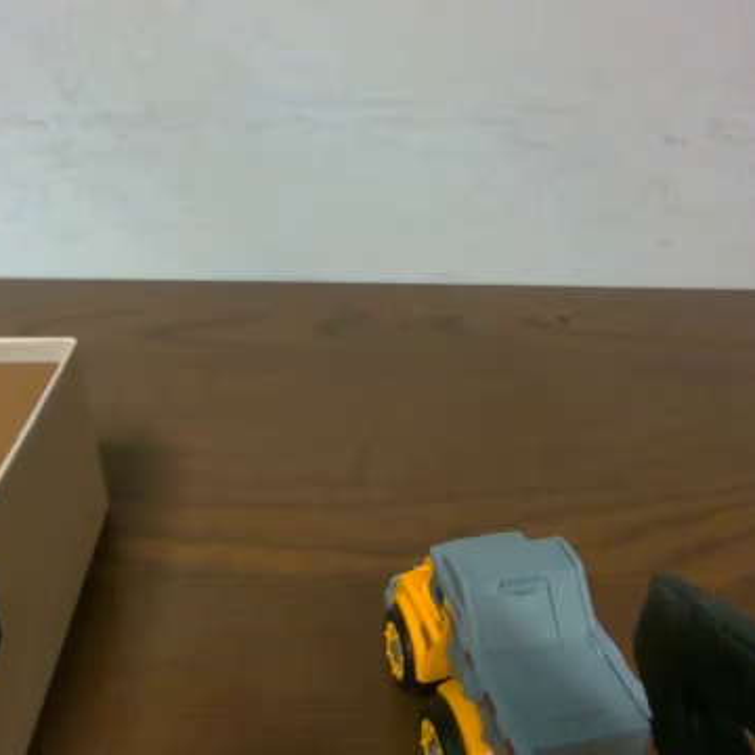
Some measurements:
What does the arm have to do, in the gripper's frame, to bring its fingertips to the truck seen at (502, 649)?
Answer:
6.0 cm right; 9.3 cm down; 8.4 cm forward
